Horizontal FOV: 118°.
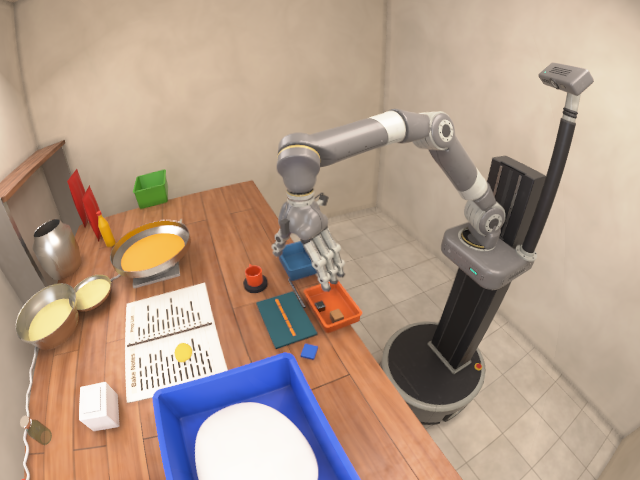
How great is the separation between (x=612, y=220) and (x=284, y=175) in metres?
1.708

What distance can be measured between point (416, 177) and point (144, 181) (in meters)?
2.266

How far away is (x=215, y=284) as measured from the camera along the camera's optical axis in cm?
129.5

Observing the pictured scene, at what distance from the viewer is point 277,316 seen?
44.75 inches

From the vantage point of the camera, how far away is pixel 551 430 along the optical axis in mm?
1261

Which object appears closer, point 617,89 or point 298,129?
point 617,89

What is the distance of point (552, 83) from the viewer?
0.635m

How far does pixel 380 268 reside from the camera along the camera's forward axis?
2.571 m

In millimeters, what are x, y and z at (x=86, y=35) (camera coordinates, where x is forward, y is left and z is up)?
(1421, 1652, 1447)

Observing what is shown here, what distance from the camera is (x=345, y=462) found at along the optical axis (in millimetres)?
574

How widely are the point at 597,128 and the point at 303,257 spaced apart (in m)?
1.695

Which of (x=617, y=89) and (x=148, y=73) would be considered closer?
(x=617, y=89)

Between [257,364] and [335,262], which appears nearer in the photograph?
[335,262]

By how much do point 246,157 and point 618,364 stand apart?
10.258 feet

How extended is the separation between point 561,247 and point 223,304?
188.9 cm

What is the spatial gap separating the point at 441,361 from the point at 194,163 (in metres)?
2.273

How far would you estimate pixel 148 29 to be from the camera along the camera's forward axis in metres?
1.626

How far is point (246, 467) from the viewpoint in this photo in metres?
0.604

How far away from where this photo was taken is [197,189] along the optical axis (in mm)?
2476

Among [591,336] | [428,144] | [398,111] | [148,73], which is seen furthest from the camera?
[148,73]

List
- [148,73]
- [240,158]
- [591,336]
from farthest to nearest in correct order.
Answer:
[240,158], [148,73], [591,336]

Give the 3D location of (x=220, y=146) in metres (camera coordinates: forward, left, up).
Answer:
(2.371, 0.810, 0.761)

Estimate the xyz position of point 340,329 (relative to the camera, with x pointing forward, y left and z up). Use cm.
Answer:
(109.9, -7.4, -32.5)
